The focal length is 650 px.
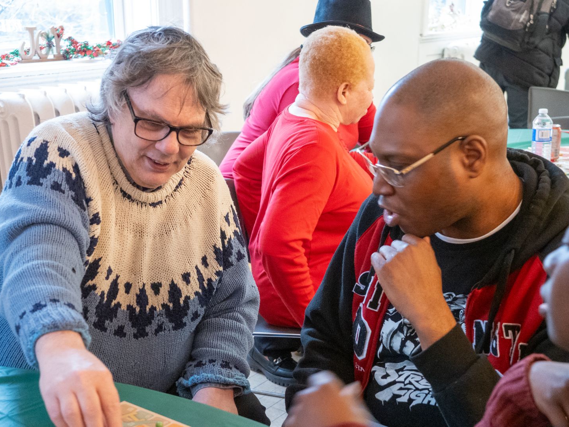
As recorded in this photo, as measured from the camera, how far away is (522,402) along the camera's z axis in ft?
2.93

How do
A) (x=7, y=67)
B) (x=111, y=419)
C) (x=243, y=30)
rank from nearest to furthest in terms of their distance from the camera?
(x=111, y=419), (x=7, y=67), (x=243, y=30)

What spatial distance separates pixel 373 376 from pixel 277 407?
1.26 meters

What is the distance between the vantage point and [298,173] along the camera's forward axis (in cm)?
222

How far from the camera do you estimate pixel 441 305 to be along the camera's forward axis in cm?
125

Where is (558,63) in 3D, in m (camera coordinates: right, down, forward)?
(2.21, -1.21, 5.20)

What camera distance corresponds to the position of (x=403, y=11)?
573 centimetres

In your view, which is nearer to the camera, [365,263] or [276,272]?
[365,263]

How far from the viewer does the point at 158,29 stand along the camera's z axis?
161cm

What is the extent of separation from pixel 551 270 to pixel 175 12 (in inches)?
143

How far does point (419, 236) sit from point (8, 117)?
8.17 feet

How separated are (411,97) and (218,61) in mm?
3214

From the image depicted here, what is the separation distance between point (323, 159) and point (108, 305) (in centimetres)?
99

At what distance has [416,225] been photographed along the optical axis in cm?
135

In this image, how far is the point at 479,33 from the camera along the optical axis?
672cm

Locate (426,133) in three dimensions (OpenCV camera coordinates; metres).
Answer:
(0.28, -0.16, 1.30)

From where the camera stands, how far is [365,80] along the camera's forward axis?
2579mm

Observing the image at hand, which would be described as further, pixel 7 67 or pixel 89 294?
pixel 7 67

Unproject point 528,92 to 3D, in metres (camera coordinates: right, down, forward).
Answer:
(1.63, -0.81, 4.29)

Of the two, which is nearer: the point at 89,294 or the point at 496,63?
the point at 89,294

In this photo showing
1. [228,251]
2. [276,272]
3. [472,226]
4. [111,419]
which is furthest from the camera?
[276,272]

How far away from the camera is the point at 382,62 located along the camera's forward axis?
18.6ft

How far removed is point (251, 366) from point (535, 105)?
2726mm
